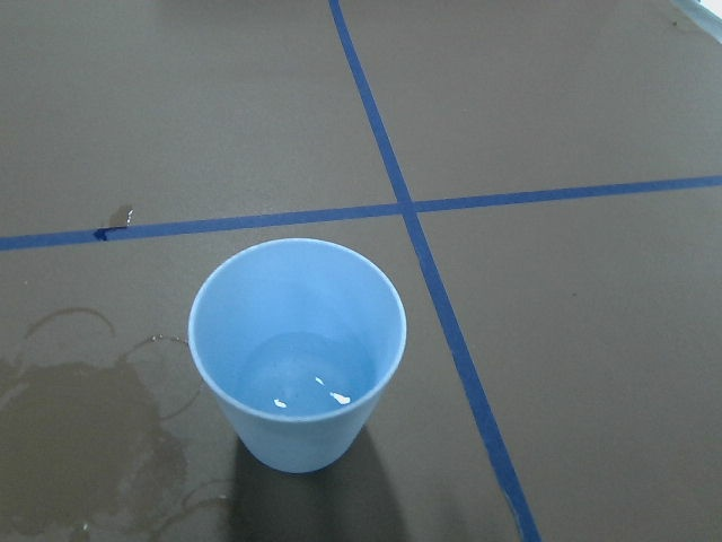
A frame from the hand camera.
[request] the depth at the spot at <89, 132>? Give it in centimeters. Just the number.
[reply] 36.1
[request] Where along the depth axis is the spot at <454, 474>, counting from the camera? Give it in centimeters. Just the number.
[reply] 24.1
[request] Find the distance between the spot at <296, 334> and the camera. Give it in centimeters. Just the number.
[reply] 25.0
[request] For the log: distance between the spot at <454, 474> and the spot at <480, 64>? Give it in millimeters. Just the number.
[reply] 363
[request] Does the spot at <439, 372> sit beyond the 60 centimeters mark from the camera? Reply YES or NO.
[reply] NO
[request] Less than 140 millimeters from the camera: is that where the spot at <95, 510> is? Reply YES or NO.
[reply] NO
